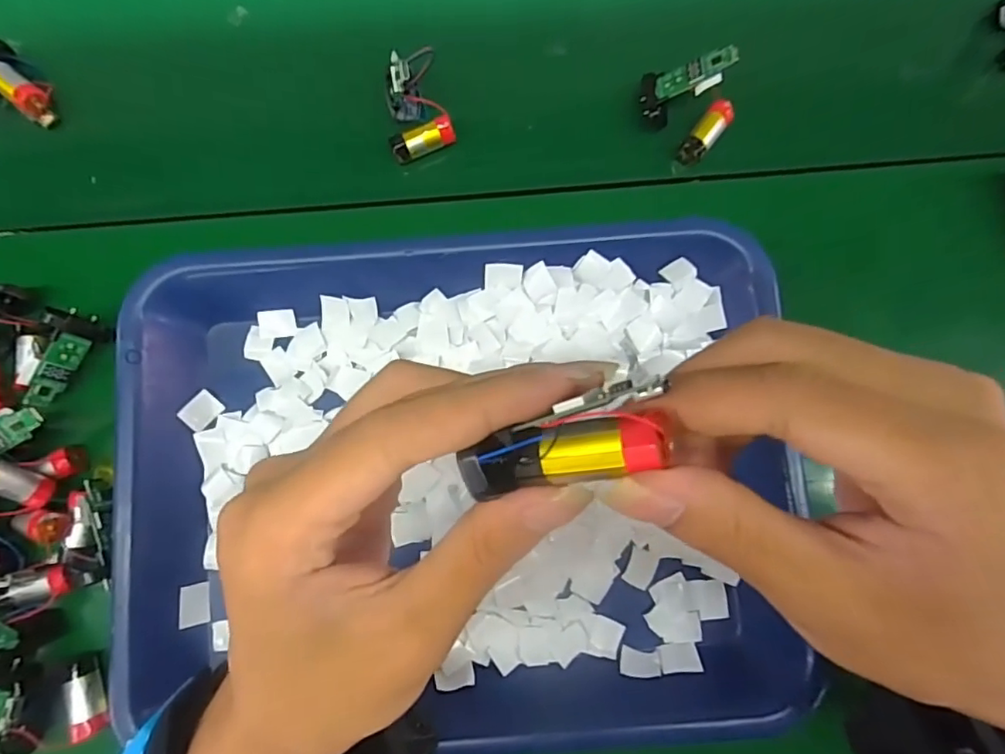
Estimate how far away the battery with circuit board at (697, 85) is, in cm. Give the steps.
Opposite edges: (688, 62), (688, 165)
Physical span: about 5.9 cm
Span in the image = 165 - 62 = 103 px
Focal length: about 560 px
Depth = focal length * physical span / span in the image = 560 * 5.9 / 103 = 32.1 cm
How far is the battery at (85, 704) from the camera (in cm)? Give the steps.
Opposite edges: (79, 658), (89, 739)
Physical span: about 4.1 cm
Span in the image = sqrt((89 - 79)^2 + (739 - 658)^2) = 82 px
Depth = focal length * physical span / span in the image = 560 * 4.1 / 82 = 28.0 cm
